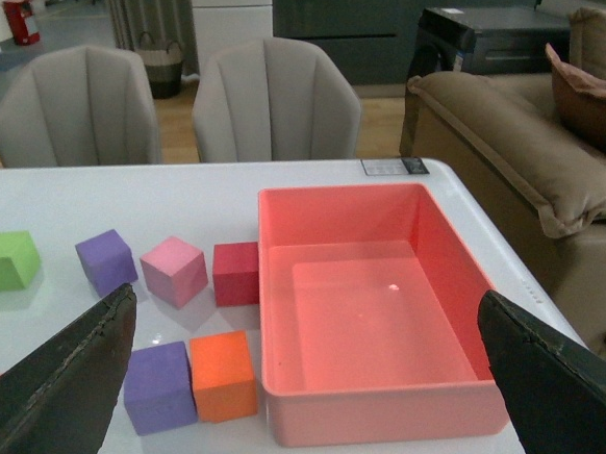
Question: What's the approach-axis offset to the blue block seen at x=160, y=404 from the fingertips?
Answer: I'd say 17 centimetres.

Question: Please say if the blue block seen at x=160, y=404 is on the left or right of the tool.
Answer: Left for the blue block seen at x=160, y=404.

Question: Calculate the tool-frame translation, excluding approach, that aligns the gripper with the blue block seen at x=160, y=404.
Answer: Move 11 centimetres to the left and 28 centimetres down.

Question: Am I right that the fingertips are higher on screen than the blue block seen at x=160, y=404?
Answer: Yes.

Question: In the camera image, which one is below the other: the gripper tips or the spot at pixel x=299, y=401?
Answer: In the camera image, the spot at pixel x=299, y=401 is below the gripper tips.

